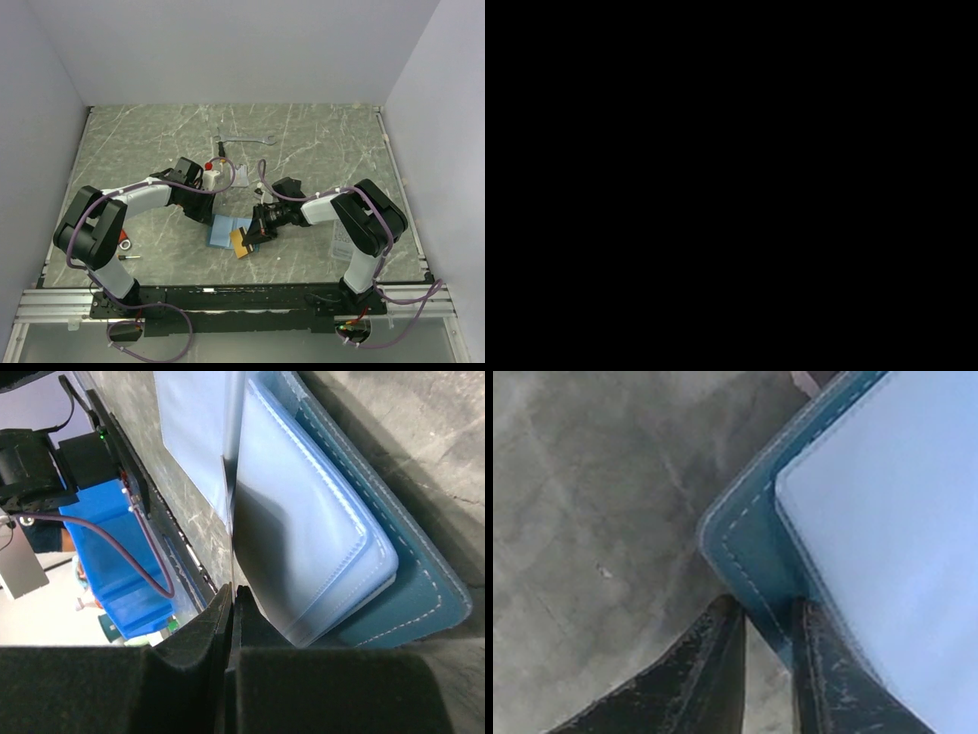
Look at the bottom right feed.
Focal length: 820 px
Q: The open card holder at (910, 534): less than 0.2 meters from camera?
A: Yes
Q: Please compare point (957, 642) and point (759, 421) and say which is nearer to the camera.
A: point (759, 421)
Q: Quick one: depth of point (908, 372) in m? A rough figure will do.
A: 0.14
Q: How far back from the lens is point (605, 542) in m? A rough figure will do.
A: 0.14
Q: In this image, is point (806, 542) over 0.1 meters away from the camera?
A: Yes
